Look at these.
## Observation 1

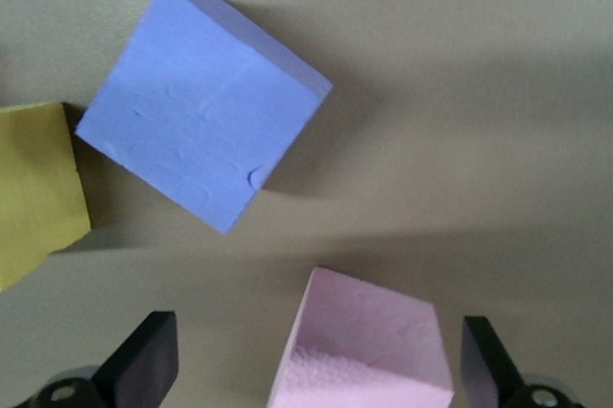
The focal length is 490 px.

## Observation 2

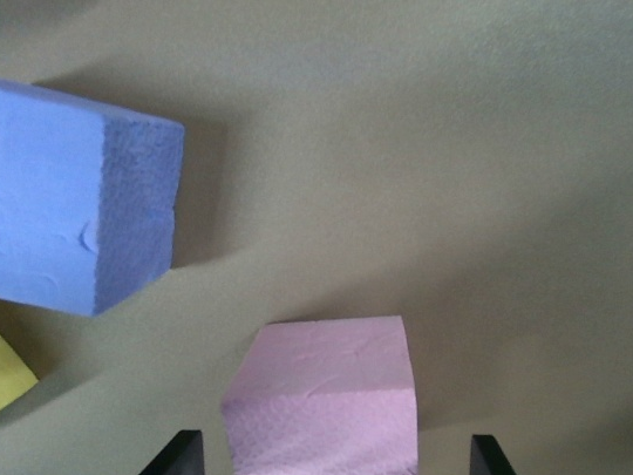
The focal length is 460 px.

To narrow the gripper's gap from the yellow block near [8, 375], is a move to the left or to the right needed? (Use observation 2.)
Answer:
Left
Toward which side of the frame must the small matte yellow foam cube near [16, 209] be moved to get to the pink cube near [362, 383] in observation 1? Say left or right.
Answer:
Right
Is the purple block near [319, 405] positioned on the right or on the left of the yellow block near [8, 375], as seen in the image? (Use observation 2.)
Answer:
Right
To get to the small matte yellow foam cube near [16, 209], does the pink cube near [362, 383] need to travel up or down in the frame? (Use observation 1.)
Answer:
Up
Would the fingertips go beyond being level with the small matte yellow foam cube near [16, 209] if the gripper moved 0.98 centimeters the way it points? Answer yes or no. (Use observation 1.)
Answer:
No
